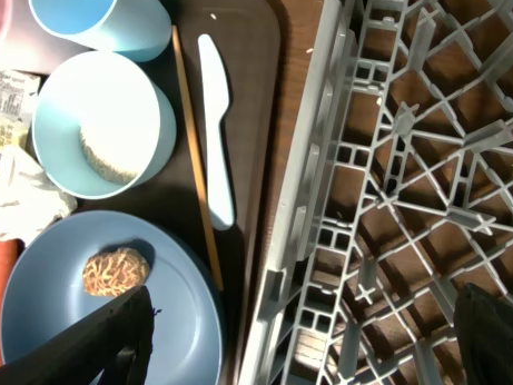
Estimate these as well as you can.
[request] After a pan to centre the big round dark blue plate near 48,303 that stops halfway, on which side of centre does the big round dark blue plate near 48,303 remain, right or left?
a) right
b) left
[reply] b
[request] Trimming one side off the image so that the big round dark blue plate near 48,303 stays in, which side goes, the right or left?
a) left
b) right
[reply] b
